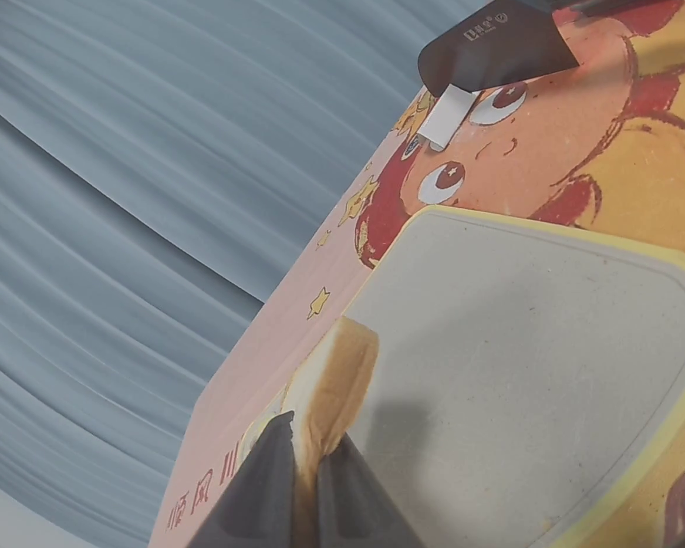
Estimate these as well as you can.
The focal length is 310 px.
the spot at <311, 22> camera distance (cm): 76.9
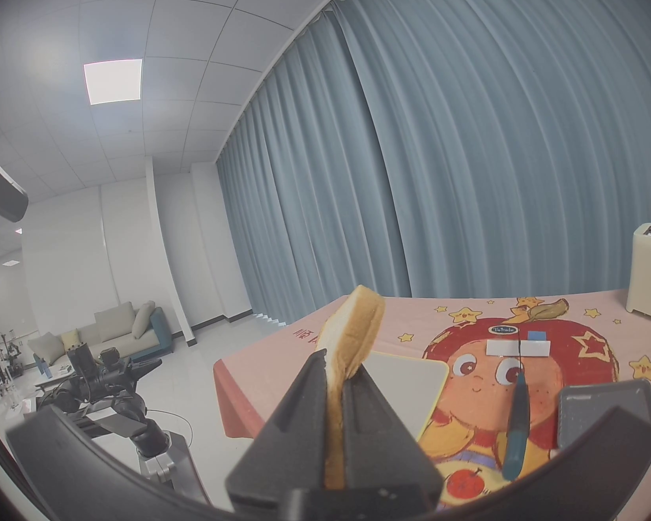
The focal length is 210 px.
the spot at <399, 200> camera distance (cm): 104.8
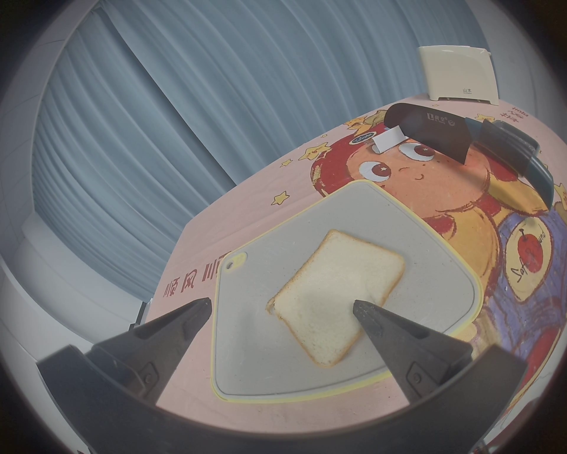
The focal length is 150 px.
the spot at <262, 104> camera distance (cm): 68.9
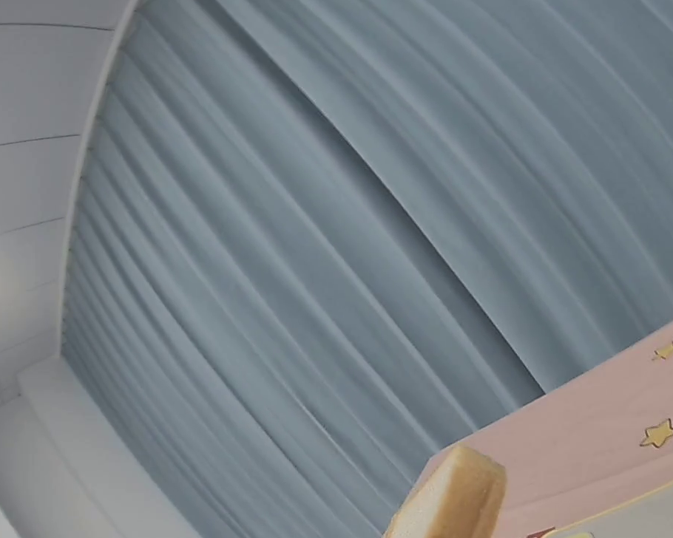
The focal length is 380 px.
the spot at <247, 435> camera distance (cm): 179.5
